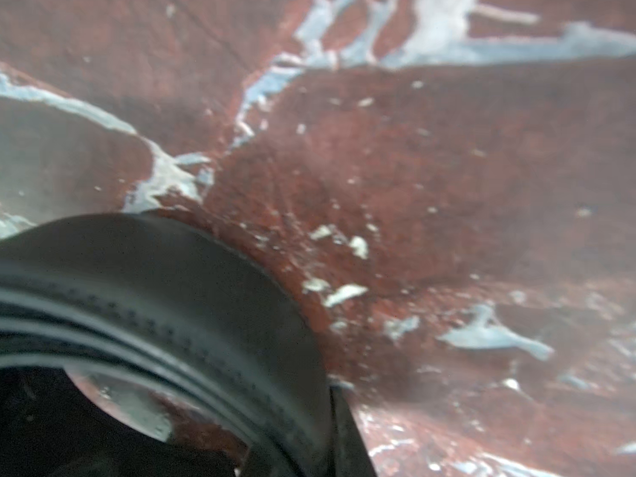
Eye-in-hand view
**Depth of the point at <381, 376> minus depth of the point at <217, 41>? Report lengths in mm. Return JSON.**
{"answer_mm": 28}

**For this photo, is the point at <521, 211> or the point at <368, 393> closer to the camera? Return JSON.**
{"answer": "point at <521, 211>"}

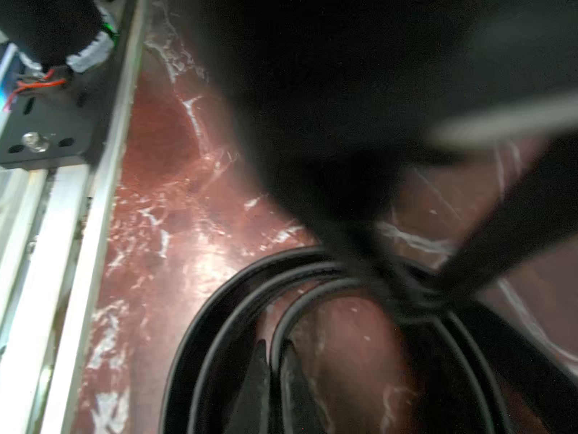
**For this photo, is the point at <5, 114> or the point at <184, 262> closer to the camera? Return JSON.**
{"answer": "point at <184, 262>"}

